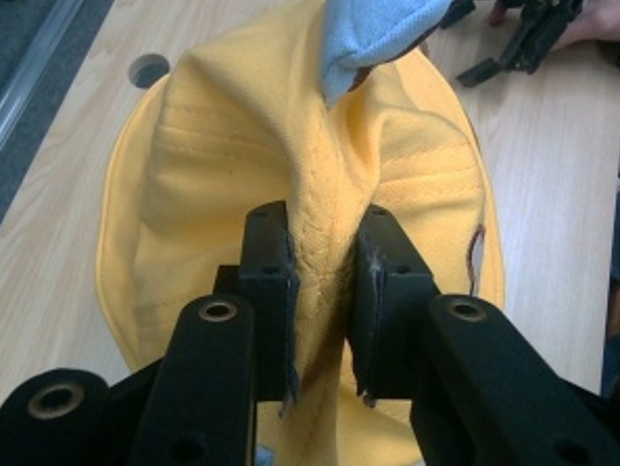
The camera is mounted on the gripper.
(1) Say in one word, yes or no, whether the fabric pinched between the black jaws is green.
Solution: No
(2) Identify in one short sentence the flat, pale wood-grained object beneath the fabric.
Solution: It is a table.
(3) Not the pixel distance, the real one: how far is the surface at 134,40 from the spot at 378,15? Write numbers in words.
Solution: five hundred forty-three millimetres
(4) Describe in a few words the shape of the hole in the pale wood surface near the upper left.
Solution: Round, like a circle
